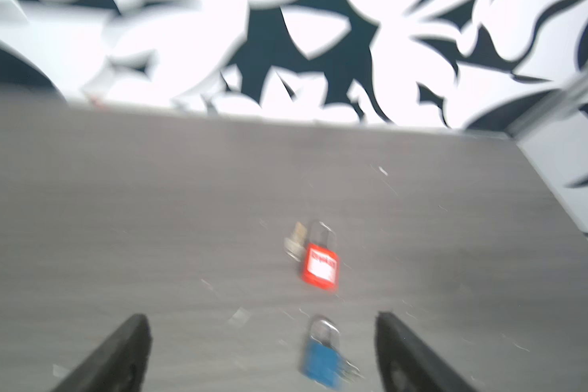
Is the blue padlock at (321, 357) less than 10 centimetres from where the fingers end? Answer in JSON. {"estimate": false}
